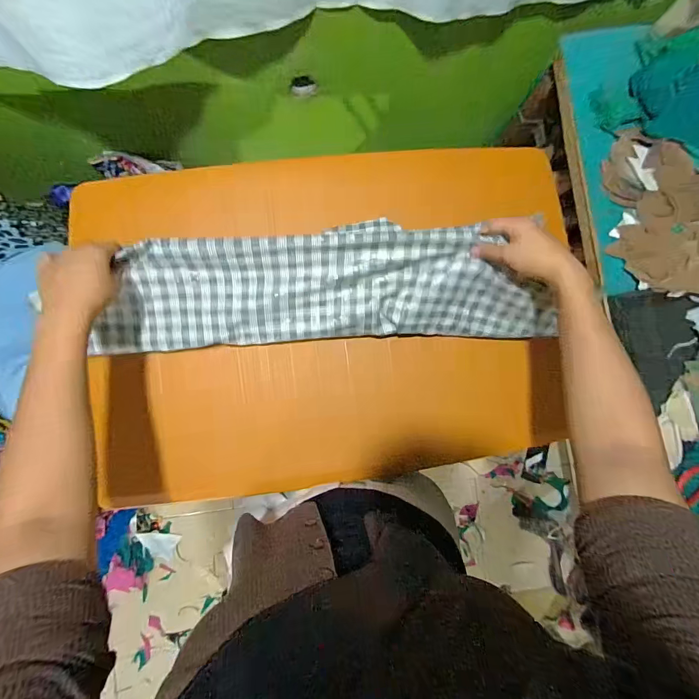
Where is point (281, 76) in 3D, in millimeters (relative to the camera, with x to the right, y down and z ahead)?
(-152, -610, 855)

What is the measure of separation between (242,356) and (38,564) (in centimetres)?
33.7

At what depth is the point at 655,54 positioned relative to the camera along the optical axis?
2.316ft

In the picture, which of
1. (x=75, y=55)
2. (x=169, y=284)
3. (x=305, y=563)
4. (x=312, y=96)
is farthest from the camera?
(x=312, y=96)

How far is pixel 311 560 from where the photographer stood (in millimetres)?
308

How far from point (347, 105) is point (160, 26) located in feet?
1.506

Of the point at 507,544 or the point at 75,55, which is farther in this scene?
the point at 507,544

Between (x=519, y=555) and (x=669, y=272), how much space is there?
0.926 meters

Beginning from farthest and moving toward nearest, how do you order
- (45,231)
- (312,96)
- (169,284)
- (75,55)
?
(312,96), (45,231), (75,55), (169,284)

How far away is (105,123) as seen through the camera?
1005 millimetres

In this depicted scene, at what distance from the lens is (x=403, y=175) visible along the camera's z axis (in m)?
0.620

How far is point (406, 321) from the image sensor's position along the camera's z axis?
530 mm

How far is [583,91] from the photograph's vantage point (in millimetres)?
730

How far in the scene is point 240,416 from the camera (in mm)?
560

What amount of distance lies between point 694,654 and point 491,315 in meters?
0.406

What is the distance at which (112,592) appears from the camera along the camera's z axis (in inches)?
45.85

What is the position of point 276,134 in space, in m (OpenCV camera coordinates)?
(-0.186, -0.546, 0.974)

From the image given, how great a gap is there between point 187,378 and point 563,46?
0.919 m

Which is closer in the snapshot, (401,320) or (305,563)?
(305,563)

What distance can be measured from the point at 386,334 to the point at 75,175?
101.8 cm

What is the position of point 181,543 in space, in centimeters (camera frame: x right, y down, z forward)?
(-51.9, 59.9, 118.1)

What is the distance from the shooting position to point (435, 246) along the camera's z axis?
488 millimetres

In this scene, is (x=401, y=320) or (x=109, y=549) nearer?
(x=401, y=320)
